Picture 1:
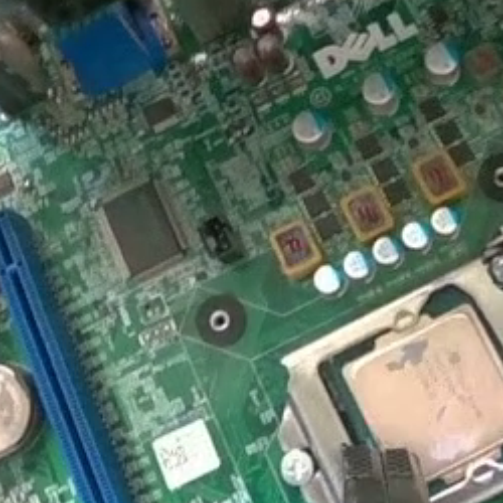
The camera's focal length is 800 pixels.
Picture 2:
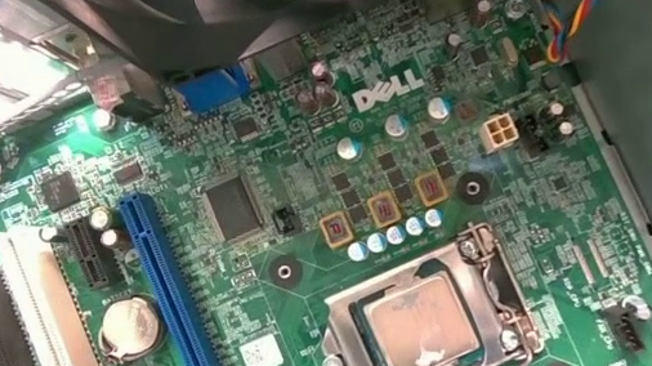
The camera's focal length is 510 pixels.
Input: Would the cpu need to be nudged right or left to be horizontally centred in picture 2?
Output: Left
